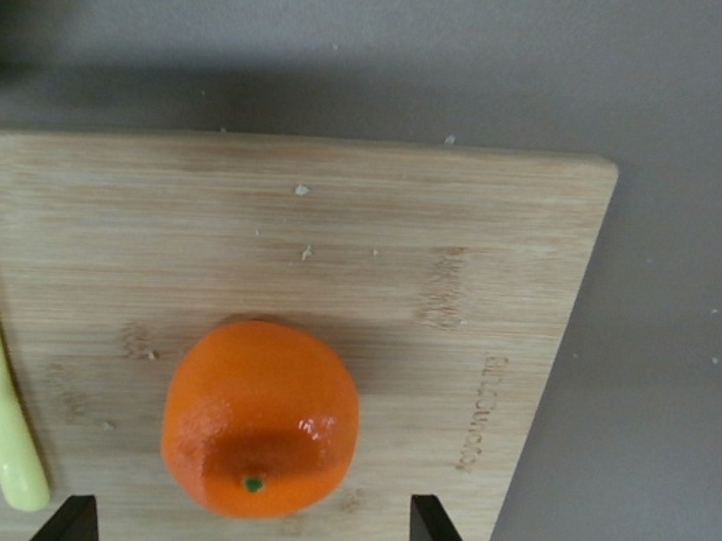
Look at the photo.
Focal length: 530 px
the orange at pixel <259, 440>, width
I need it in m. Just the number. 0.069
